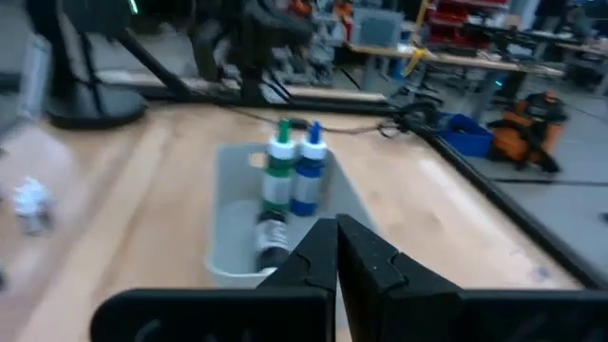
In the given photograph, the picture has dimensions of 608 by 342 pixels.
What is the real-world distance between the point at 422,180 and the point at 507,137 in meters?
2.418

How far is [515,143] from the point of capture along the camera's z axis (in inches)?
95.31

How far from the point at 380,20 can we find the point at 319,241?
2272 mm

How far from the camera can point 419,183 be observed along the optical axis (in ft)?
1.608

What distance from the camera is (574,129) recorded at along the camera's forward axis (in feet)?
11.526

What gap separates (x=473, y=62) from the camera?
7.426ft

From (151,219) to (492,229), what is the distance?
0.433 metres

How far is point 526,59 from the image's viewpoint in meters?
2.635

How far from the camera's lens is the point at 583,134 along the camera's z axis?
11.242 ft

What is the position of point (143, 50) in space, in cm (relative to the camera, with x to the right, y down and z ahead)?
(-31.0, -23.4, 58.6)

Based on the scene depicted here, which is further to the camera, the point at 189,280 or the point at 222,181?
the point at 222,181

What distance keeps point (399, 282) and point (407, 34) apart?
256.2 centimetres

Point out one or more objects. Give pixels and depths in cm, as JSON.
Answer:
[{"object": "tray", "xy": [233, 238], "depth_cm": 33.6}]

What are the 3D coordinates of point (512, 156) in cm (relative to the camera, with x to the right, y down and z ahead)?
(165.8, -13.3, 245.6)

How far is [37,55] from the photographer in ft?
1.748

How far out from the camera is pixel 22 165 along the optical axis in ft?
1.321

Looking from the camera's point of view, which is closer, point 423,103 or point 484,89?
point 423,103

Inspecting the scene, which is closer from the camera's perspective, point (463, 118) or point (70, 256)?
point (70, 256)
